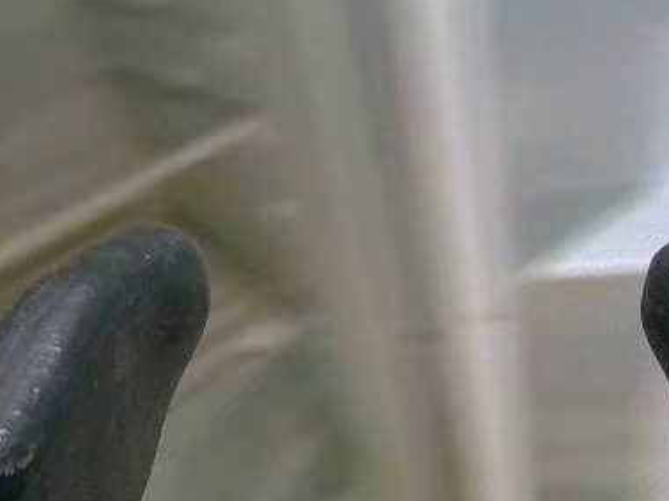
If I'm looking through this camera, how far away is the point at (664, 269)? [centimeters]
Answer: Approximately 9.2 cm
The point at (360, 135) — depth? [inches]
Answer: Approximately 16.5 in
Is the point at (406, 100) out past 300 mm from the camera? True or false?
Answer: True
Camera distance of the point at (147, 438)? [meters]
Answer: Approximately 0.087 m
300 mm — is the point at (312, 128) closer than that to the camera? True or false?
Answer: False
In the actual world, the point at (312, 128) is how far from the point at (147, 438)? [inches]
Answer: Approximately 14.6 in
